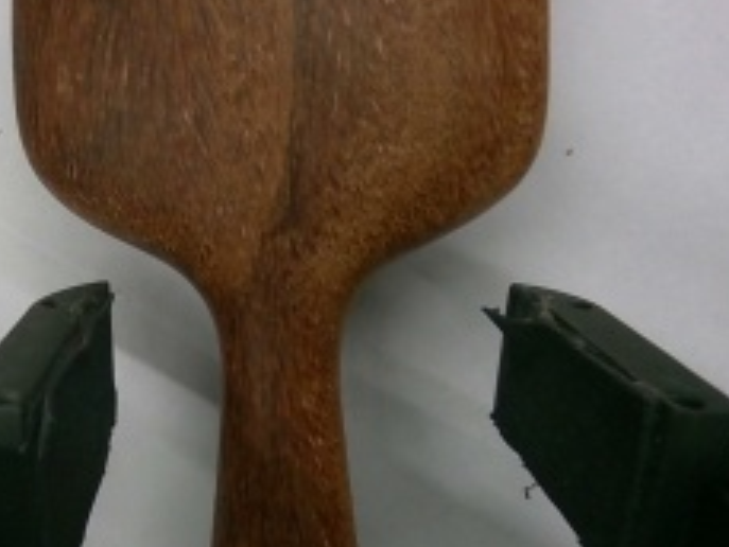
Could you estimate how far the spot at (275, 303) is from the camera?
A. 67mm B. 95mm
B

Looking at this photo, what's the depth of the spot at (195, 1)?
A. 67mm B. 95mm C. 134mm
B

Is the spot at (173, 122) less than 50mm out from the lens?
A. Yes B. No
B

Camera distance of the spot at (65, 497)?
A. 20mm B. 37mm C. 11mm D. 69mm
D

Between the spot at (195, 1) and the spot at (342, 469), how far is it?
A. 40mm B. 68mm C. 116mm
B

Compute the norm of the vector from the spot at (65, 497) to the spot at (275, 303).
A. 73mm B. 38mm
B

